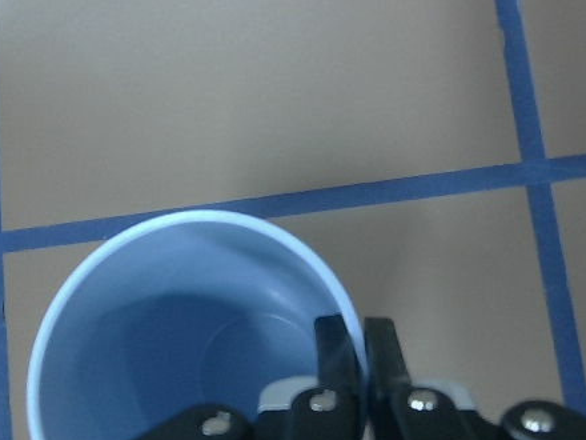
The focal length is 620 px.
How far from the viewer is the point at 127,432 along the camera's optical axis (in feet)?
0.61

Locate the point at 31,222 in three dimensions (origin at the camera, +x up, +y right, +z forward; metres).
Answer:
(-0.001, -0.117, 0.281)

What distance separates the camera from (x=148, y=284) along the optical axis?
0.18 m

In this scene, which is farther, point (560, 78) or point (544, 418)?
point (560, 78)

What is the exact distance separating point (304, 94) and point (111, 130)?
8.8cm

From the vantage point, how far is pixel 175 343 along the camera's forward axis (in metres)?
0.21

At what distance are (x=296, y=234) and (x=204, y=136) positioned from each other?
0.194ft

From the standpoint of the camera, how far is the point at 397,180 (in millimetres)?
260

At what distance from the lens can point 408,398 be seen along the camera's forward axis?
12.0 cm

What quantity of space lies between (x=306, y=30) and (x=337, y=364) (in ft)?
0.58

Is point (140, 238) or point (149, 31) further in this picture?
point (149, 31)

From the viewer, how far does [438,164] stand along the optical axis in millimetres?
258

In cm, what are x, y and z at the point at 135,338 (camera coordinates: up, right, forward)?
(-3.6, -4.8, 19.1)

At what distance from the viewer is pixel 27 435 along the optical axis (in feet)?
0.90

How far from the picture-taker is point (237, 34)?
275 millimetres

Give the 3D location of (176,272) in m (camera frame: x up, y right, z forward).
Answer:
(-0.016, -0.034, 0.186)

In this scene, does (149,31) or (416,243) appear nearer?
(416,243)

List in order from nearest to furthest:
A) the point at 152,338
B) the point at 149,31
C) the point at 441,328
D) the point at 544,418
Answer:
the point at 544,418 → the point at 152,338 → the point at 441,328 → the point at 149,31

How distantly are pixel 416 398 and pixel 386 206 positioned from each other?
14.8 cm

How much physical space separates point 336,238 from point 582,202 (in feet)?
0.33

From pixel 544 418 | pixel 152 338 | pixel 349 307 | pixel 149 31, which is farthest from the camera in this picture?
pixel 149 31

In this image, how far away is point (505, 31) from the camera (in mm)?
258

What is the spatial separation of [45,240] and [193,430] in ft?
0.65
